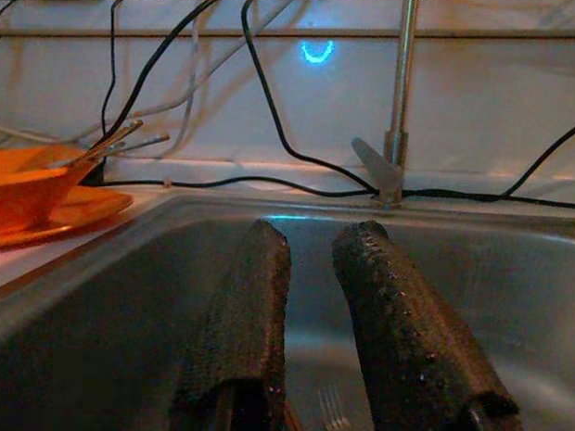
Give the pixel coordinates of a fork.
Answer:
(334, 411)

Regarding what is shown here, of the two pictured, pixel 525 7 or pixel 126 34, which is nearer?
pixel 525 7

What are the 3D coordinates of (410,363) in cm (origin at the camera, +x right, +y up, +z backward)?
(2.0, -2.5, -6.1)

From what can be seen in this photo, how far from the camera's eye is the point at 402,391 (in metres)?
0.062

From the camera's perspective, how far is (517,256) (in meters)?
0.386

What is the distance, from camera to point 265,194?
1.606ft

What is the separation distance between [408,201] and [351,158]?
0.091m

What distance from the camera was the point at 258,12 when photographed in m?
0.422

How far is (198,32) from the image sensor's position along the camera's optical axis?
451 millimetres

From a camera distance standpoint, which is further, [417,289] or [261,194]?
[261,194]

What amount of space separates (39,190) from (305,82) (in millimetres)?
314

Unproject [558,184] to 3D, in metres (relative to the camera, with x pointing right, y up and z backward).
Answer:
(0.341, 0.038, -0.457)

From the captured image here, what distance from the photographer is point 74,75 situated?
1.650 feet

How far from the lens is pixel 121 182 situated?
526 millimetres

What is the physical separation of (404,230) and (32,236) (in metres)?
0.358

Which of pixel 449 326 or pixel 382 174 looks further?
pixel 382 174

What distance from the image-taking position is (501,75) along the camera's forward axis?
17.11 inches

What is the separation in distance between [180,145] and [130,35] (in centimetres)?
15.2
